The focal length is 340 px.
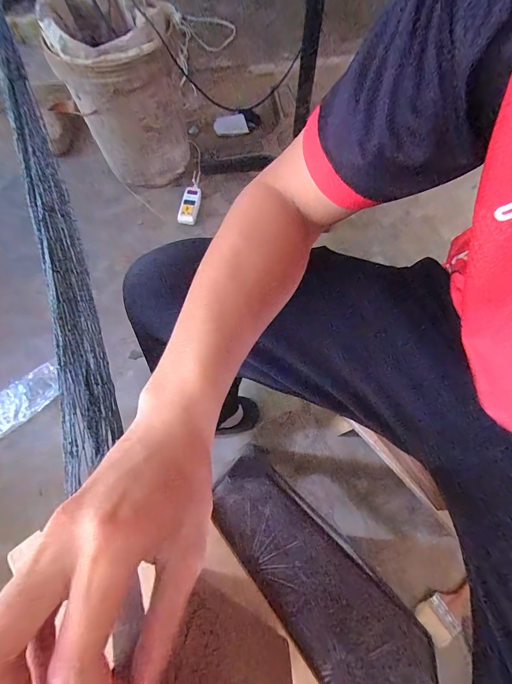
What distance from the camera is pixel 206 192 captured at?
104.5cm

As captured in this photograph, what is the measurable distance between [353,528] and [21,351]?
884mm

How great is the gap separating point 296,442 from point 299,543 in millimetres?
477

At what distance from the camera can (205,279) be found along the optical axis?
0.865 feet

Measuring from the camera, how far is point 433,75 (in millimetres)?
192

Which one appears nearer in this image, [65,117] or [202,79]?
[65,117]

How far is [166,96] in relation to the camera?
949mm

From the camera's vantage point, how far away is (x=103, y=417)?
0.591m

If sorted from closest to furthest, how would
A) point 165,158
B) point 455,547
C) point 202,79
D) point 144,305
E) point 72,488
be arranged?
point 144,305 → point 72,488 → point 455,547 → point 165,158 → point 202,79

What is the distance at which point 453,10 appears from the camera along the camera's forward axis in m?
0.172

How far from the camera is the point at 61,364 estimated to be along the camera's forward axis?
1.804 feet

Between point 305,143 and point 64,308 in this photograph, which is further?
point 64,308

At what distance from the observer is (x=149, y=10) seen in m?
0.823

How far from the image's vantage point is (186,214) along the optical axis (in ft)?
3.332

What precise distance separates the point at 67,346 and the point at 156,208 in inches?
25.54

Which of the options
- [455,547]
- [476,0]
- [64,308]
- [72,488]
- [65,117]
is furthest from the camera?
[65,117]

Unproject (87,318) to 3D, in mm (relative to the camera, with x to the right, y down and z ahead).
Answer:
(-303, -42, 607)

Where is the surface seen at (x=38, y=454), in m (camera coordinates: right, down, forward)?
(-0.496, 0.256, 0.767)

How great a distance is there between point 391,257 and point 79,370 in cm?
85.9

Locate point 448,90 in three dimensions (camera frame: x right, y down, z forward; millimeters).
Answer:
(110, -144, 193)

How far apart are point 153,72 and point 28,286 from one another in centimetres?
68.2

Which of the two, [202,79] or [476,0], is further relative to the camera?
[202,79]

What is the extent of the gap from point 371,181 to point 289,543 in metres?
0.323
